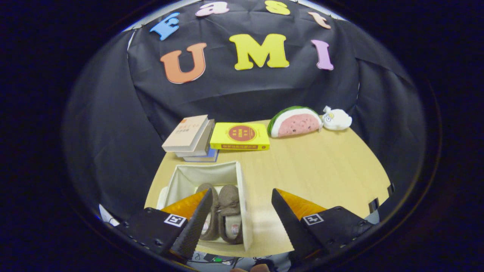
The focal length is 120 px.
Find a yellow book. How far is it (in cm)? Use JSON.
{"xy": [236, 136], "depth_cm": 56.5}
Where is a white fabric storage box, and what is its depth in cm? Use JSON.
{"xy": [222, 174], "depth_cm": 34.7}
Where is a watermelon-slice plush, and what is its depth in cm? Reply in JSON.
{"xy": [296, 120], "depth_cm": 55.5}
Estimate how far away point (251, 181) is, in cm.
41.4
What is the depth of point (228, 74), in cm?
66.2
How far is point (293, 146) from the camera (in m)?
0.55
